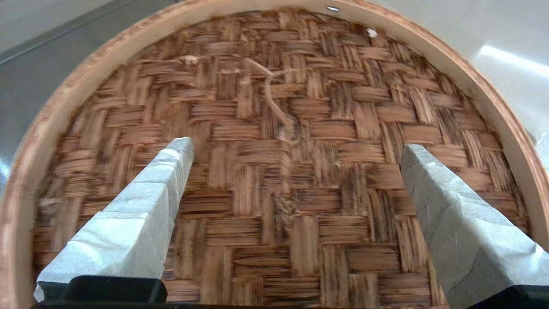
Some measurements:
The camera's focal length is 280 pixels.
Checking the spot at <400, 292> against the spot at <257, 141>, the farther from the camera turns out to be the spot at <257, 141>.
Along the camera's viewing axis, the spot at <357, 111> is 15.9 cm out.
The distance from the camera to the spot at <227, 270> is 12.6 cm.
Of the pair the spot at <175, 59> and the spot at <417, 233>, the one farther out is the spot at <175, 59>.
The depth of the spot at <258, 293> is 12.3 cm.
